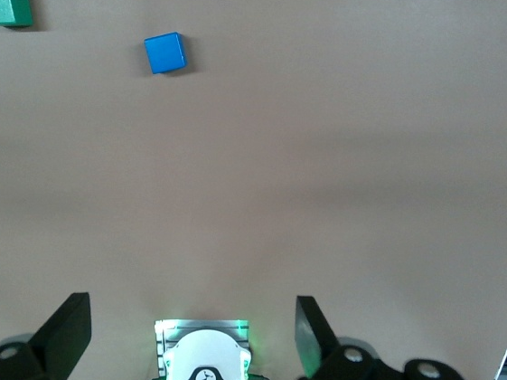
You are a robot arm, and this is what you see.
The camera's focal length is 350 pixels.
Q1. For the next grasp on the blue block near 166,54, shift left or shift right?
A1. Left.

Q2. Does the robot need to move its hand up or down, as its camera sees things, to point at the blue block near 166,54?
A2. Up.

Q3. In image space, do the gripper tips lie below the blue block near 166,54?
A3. Yes.

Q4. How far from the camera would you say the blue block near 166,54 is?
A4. Approx. 51 centimeters.

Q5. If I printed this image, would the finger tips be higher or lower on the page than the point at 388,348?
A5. Higher.

